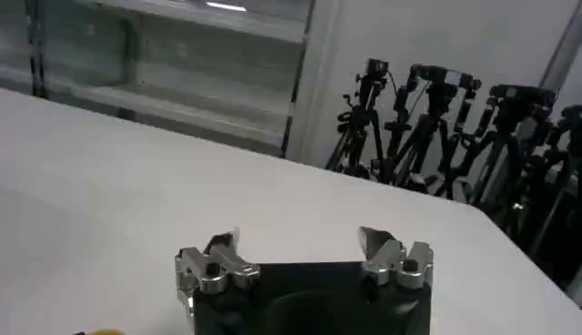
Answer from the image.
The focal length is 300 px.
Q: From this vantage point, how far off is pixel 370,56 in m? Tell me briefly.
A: About 1.47 m from the camera.
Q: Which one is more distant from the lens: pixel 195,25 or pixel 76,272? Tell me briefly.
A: It's pixel 195,25.
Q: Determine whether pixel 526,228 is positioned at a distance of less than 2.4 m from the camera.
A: Yes.
